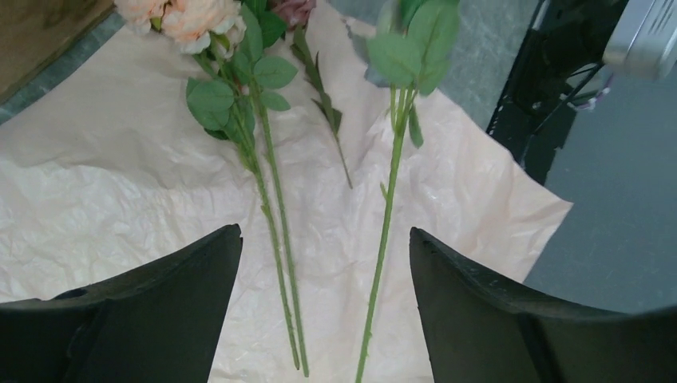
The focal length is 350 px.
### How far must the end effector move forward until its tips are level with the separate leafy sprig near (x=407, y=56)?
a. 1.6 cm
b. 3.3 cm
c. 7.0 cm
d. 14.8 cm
d.

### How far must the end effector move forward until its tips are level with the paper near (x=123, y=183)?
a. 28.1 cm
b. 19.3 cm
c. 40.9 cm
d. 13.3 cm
d.

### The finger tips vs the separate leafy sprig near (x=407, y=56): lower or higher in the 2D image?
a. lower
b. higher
a.

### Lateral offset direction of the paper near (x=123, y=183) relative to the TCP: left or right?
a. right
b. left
b.

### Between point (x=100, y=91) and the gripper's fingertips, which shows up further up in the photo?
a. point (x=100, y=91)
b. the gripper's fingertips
a.

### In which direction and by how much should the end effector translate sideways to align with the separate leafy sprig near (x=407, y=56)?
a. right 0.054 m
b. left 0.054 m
a.

